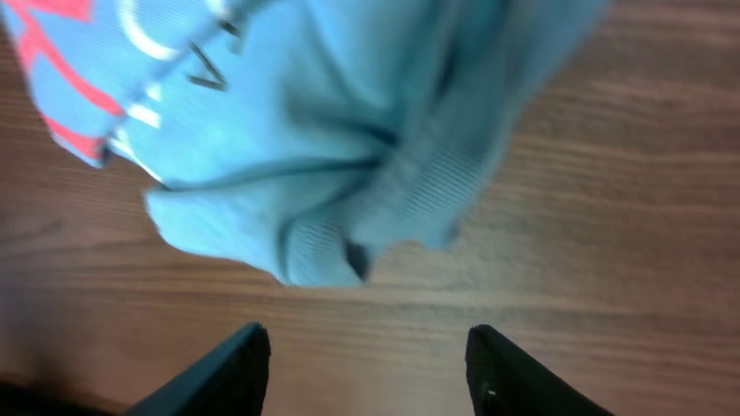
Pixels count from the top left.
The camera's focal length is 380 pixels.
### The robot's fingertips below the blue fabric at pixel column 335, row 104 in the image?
Yes.

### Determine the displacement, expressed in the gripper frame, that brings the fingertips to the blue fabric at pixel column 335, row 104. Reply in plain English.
0.9 centimetres left, 5.3 centimetres up and 4.0 centimetres forward.

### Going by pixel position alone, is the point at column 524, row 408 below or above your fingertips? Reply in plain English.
The point at column 524, row 408 appears below the fingertips in the image.

